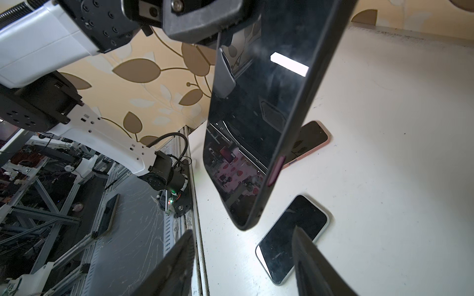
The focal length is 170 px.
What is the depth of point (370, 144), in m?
0.335
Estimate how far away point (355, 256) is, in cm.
26.3
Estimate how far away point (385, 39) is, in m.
0.450
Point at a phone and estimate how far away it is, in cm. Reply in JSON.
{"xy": [303, 215], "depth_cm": 32.3}
